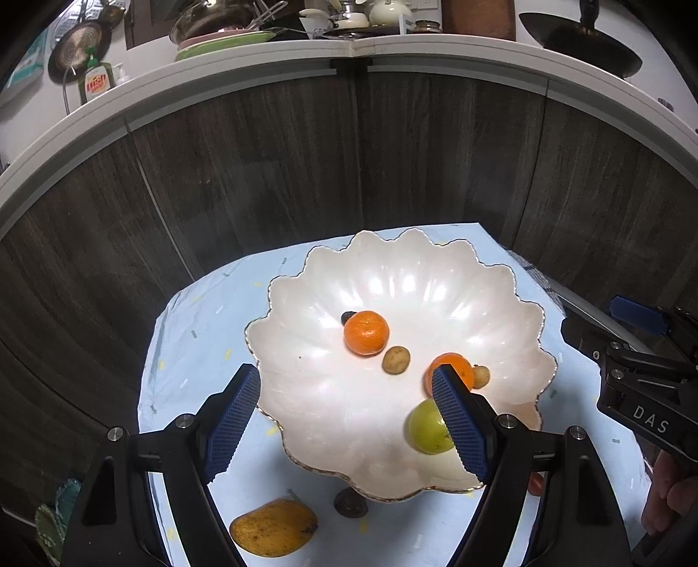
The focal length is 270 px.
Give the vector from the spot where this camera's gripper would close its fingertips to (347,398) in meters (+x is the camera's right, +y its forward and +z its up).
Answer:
(0.002, 0.113, -0.063)

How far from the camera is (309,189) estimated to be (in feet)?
1.721

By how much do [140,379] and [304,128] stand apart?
0.595 m

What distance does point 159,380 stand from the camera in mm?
258

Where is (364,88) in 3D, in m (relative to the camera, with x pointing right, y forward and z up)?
(0.037, 0.434, 0.431)

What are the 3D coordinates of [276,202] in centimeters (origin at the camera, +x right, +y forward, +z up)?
(-13.4, 48.1, 18.1)

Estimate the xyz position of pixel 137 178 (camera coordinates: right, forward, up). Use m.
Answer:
(-0.298, 0.268, 0.168)

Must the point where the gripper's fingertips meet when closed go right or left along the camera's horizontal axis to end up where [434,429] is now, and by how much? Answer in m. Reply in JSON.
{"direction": "right", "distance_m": 0.067}

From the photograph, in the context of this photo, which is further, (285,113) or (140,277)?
(285,113)

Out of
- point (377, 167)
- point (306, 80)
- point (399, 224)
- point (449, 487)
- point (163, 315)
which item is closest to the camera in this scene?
point (449, 487)

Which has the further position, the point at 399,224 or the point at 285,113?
the point at 399,224

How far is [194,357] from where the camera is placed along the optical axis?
283 millimetres

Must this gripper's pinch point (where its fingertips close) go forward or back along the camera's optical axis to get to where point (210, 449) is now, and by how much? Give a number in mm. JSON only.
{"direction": "back", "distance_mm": 68}

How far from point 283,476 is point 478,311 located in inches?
10.49

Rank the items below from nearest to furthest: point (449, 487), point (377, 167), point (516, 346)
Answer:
point (449, 487)
point (516, 346)
point (377, 167)

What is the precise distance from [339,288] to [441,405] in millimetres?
222

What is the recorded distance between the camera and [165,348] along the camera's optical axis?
29.0 centimetres

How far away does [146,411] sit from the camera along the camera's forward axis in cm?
22.5

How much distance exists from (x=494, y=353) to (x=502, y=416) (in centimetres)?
20.8

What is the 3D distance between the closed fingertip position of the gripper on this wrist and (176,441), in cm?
8.8

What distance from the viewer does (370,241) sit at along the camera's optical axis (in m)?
0.315

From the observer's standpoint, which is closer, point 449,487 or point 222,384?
point 449,487

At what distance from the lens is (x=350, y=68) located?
0.407 meters

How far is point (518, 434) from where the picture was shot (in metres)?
0.062

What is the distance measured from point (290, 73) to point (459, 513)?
63.7 centimetres

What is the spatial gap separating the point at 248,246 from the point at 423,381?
1.304 feet

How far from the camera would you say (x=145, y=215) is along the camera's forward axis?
30.6 cm
